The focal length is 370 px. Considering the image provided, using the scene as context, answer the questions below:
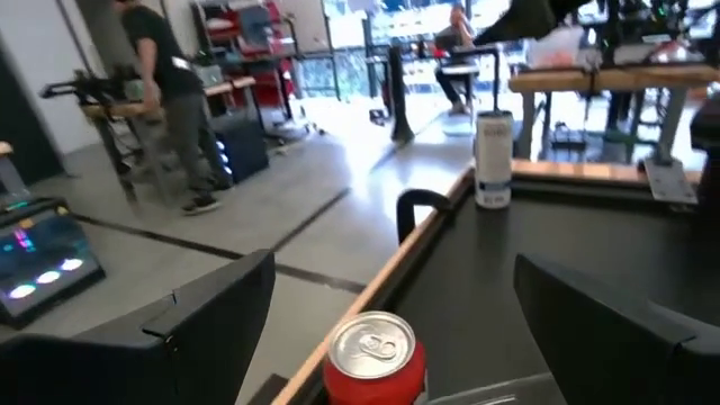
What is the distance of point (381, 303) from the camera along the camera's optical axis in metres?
0.42

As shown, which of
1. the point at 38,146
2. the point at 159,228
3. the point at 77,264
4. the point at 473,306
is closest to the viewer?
the point at 473,306

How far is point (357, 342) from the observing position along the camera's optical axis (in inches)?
9.00

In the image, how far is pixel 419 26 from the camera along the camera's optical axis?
3.66 meters

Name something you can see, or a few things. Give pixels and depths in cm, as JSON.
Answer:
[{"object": "red can", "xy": [374, 358], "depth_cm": 21.8}]

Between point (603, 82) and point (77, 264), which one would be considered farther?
point (77, 264)

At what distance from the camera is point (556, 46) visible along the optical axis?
69.81 inches

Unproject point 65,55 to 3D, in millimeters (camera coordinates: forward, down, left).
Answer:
(3668, -1531, 3029)

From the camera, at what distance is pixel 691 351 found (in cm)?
5.7

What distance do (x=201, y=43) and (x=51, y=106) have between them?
1599mm

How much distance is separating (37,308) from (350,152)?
2538 millimetres

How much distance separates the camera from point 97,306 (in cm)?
182.8

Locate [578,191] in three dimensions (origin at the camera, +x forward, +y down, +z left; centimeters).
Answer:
(62.2, -2.5, -37.0)

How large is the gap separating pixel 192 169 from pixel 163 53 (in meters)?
0.80

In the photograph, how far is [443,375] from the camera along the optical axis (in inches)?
13.50

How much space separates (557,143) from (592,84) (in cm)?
92.5

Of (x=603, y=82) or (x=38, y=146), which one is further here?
(x=38, y=146)

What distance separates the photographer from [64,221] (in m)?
1.92
